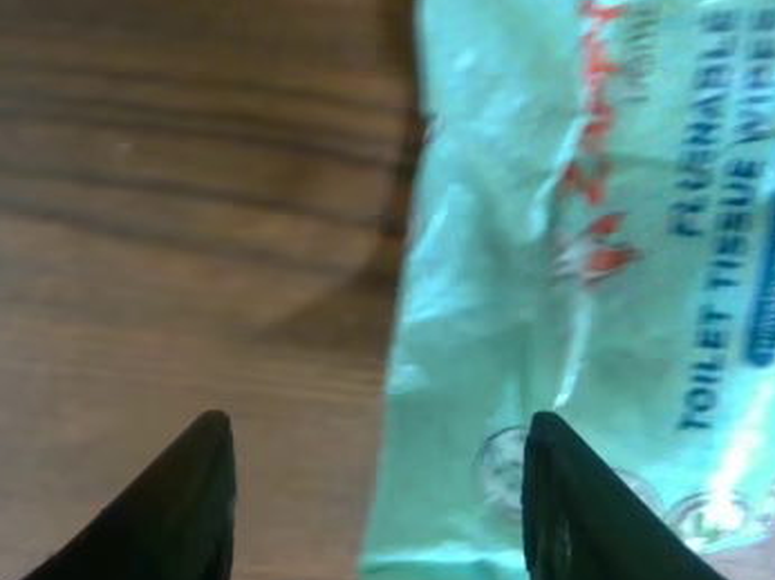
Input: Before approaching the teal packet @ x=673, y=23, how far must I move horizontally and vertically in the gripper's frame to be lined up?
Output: right: 1.8 in; up: 1.9 in
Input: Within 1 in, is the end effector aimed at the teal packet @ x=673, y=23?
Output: no
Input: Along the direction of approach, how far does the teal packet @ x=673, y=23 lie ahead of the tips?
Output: 1.4 in
